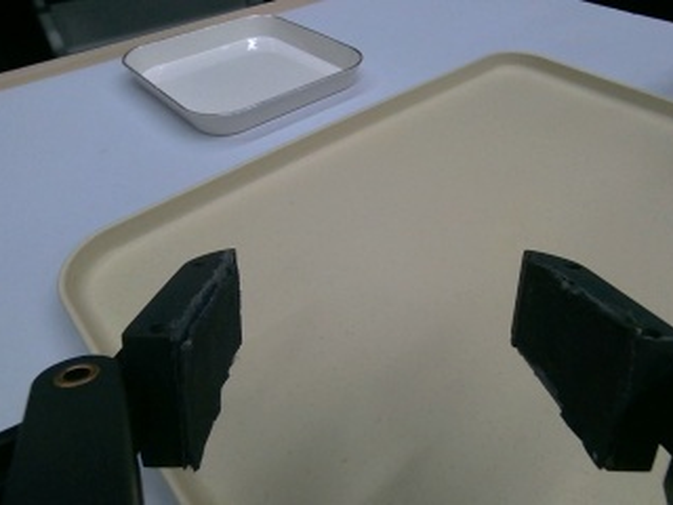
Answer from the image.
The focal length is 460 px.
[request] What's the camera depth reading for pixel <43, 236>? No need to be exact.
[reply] 10 inches
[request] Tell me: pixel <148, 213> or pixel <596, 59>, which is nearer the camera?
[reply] pixel <148, 213>
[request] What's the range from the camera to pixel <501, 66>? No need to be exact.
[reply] 15 inches
